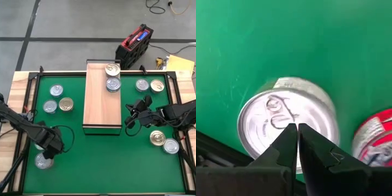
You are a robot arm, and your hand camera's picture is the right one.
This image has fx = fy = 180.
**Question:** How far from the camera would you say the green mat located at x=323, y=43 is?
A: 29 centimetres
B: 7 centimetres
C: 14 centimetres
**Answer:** C: 14 centimetres

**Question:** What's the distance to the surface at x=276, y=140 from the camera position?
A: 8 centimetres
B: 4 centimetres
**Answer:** A: 8 centimetres

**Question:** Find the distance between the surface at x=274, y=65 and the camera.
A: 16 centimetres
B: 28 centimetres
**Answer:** A: 16 centimetres

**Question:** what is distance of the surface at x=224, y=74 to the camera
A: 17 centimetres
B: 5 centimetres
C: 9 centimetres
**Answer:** A: 17 centimetres

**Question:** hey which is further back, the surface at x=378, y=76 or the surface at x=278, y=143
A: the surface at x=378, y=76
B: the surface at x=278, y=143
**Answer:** A: the surface at x=378, y=76

